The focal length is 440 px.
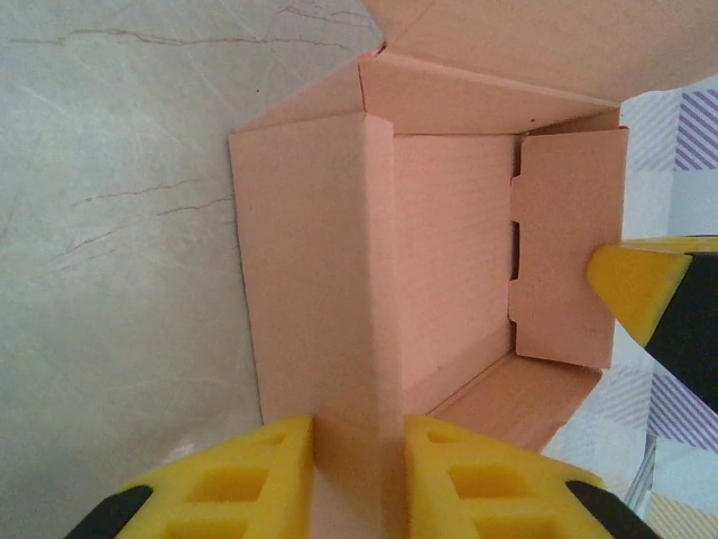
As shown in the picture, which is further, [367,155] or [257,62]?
[257,62]

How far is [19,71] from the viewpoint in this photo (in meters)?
0.067

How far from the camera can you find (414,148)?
0.138 meters

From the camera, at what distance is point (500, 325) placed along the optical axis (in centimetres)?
19.7

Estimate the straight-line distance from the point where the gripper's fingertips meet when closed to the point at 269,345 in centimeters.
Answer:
2.7

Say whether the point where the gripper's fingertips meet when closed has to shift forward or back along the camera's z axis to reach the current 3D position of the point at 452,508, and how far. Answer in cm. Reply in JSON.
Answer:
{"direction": "back", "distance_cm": 3.6}

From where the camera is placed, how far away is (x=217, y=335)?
97 mm

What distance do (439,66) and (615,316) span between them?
126 millimetres

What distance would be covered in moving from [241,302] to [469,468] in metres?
0.059

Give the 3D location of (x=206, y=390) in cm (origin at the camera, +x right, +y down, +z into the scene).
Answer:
(-3.2, 2.6, 9.7)

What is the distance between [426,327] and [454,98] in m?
0.080

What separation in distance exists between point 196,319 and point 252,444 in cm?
3.1

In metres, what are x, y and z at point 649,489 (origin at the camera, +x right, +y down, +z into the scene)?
(0.398, 0.292, 0.585)

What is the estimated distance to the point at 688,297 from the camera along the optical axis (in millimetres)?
140

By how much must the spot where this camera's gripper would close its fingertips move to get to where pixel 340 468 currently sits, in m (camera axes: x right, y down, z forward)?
(-0.003, 0.004, -0.005)

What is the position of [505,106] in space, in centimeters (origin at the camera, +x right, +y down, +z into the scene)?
(4.3, -4.6, 12.2)

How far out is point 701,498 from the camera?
568 millimetres

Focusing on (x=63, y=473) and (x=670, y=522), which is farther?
(x=670, y=522)

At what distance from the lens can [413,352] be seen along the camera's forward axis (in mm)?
150

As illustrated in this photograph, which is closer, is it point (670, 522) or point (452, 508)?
point (452, 508)

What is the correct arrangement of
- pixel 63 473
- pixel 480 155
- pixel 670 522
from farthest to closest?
pixel 670 522, pixel 480 155, pixel 63 473

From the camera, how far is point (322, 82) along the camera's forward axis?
0.074 m

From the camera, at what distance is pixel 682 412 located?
561 millimetres

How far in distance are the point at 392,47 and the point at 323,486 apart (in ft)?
0.279

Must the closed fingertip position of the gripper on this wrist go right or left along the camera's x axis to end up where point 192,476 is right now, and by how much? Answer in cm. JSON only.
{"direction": "left", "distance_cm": 2.5}

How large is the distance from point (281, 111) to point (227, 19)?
2.7 cm

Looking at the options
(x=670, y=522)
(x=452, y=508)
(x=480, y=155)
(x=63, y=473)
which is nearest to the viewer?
(x=452, y=508)
